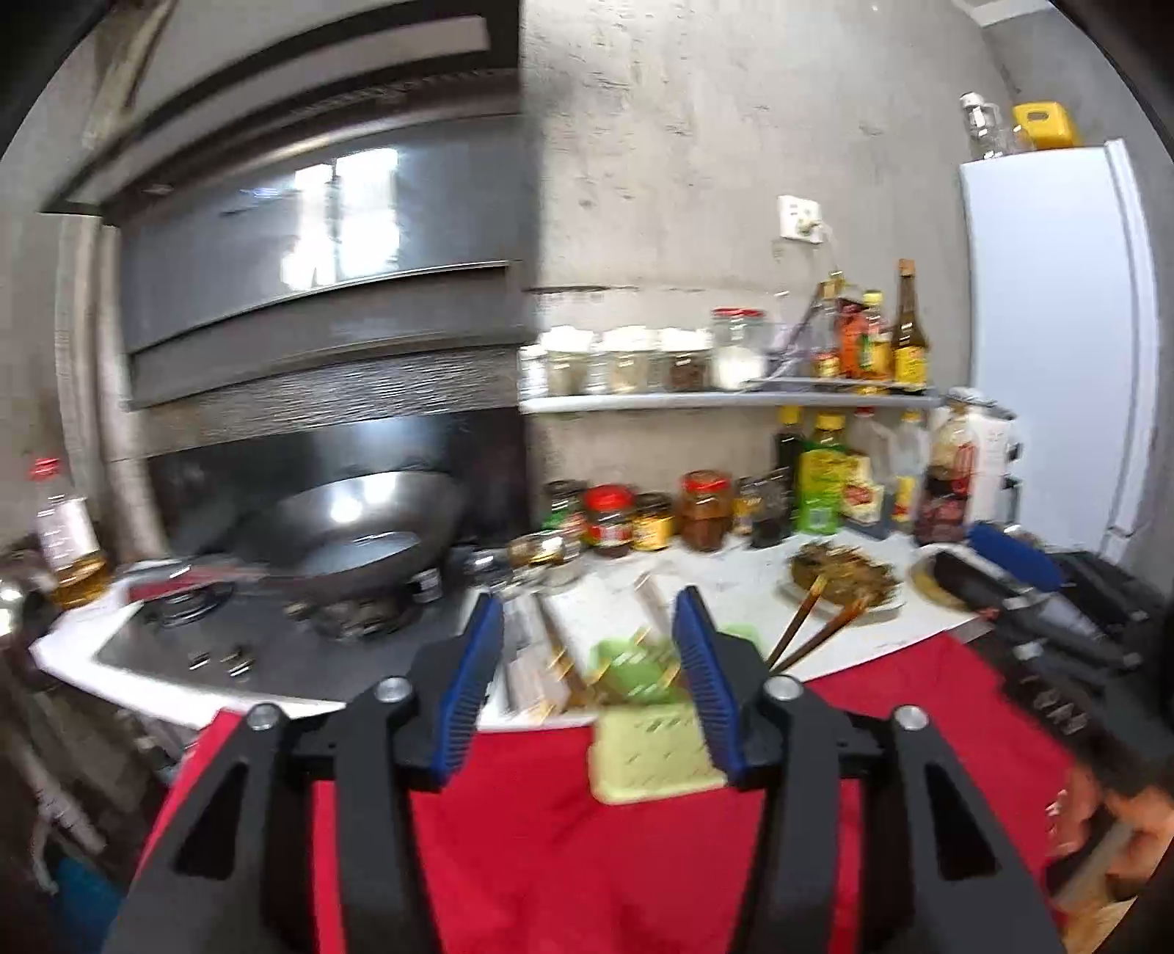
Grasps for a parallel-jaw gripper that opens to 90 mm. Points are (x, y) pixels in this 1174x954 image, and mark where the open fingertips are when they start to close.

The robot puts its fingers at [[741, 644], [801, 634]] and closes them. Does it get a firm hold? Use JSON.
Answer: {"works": false, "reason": "finger_hits_object"}

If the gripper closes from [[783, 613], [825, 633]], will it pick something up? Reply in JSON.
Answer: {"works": true}

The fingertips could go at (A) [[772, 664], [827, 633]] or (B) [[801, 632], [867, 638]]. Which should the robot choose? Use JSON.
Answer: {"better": "B", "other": "finger_hits_object"}

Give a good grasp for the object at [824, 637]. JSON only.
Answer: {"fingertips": [[798, 630], [870, 644]]}

